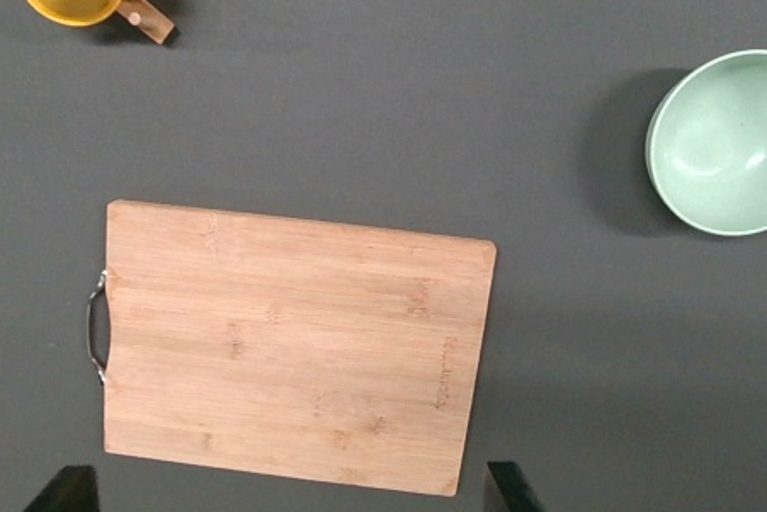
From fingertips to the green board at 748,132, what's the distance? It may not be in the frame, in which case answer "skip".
skip

